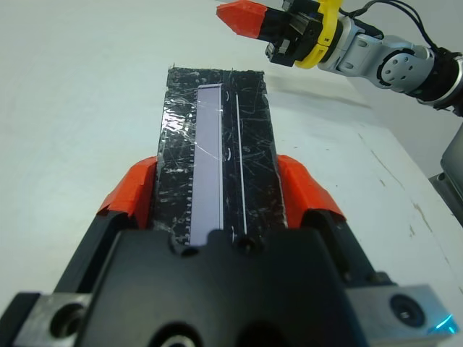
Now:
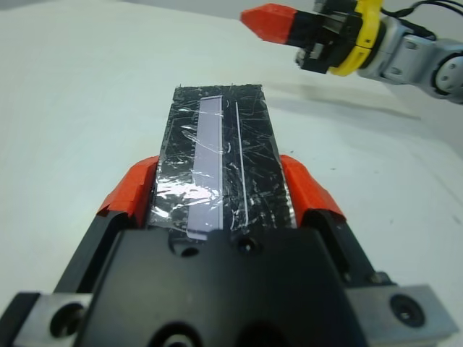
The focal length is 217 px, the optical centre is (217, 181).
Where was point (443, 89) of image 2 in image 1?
[386, 81]
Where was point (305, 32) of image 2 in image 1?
[275, 29]
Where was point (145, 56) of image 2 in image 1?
[118, 43]
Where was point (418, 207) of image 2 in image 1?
[364, 180]
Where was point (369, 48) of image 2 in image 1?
[327, 46]
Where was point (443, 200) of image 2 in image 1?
[383, 173]
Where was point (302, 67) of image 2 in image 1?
[271, 60]
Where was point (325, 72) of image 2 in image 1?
[291, 65]
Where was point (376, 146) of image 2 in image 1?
[333, 131]
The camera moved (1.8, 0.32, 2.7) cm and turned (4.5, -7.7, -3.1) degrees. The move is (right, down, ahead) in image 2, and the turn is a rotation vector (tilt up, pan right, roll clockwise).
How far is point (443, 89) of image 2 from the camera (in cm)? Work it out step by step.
Match in image 1: (386, 81)
Lens distortion: too large to triangulate
Depth by eye: about 20.5 cm
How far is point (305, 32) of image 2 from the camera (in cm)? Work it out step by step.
Match in image 1: (275, 29)
Lens distortion: small
Without the rotation = (275, 29) rotated by (-4.5, 7.7, 3.1) degrees = (312, 51)
Parallax in y = 51 - 32 = 19 px
Pixels from centre = 51 - 181 = -130 px
Depth = (focal length * move down - pixels from centre * move ahead) / parallax = (217 * 0.32 - (-130) * 2.7) / 19 = (69.44 - (-351)) / 19 = 420.44 / 19 = 22.1 cm
